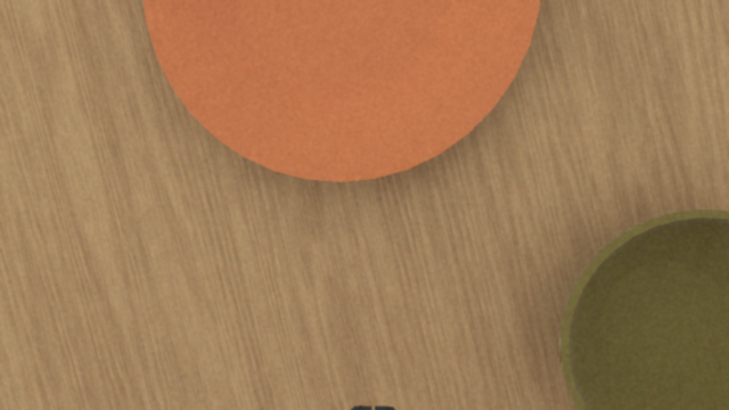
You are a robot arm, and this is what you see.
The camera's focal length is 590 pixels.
> Tell me the distance from the viewpoint to the spot at (402, 80). Give it in inches.
9.8
> What depth would a depth sensor at the camera report for the bowl at (652, 318)? Give it in inches.
9.8
> For this image, determine the depth of the spot at (580, 72). Give it in inches.
9.8
